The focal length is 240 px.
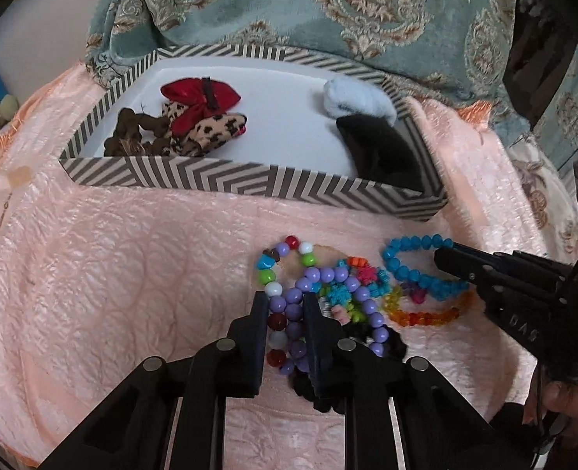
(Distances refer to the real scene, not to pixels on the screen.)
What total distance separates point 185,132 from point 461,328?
0.260 m

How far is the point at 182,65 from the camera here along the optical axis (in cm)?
24.8

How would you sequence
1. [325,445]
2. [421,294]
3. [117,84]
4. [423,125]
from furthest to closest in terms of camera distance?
[423,125] → [117,84] → [421,294] → [325,445]

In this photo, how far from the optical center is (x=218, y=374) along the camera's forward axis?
6.3 cm

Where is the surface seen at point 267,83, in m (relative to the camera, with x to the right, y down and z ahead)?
(-0.025, -0.186, 0.253)

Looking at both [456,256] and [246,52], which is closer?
[456,256]

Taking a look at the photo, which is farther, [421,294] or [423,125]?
[423,125]

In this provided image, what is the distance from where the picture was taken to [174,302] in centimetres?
12.5

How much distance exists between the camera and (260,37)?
27.1 centimetres

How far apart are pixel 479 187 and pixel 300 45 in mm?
334

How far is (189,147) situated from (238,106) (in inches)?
4.12

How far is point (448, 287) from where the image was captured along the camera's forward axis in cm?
15.2

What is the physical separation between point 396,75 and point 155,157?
0.416 meters

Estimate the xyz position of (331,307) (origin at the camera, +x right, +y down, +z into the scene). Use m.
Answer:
(0.024, 0.041, 0.131)

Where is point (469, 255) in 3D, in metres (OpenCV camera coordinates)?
(0.128, 0.013, 0.135)

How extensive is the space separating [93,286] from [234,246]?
0.102m

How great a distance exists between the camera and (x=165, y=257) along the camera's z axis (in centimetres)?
13.7

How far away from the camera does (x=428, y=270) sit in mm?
169

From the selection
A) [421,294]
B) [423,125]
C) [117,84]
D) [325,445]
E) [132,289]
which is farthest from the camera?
[423,125]

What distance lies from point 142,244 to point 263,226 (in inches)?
3.29

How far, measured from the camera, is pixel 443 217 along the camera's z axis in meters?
0.196

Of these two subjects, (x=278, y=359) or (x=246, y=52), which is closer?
(x=278, y=359)

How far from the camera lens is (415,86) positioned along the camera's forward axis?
0.306 metres
